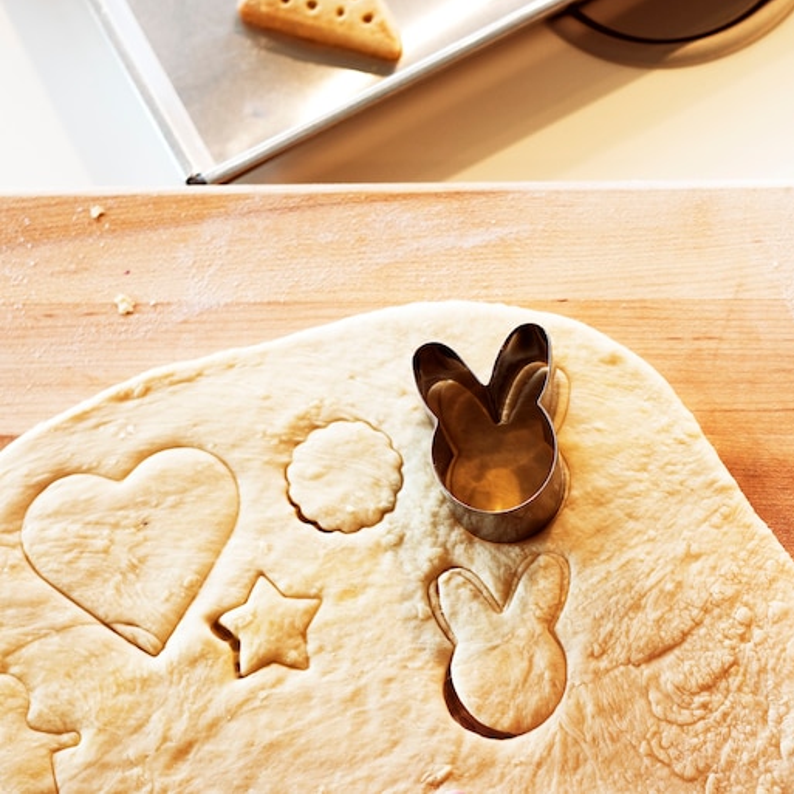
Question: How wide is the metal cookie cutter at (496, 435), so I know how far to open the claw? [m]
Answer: Roughly 0.053 m.

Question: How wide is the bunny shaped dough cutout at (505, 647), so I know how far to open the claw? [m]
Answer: Roughly 0.047 m.

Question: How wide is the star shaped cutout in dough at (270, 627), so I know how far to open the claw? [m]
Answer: Roughly 0.038 m.

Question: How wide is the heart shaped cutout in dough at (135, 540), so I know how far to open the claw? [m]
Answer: Roughly 0.088 m.

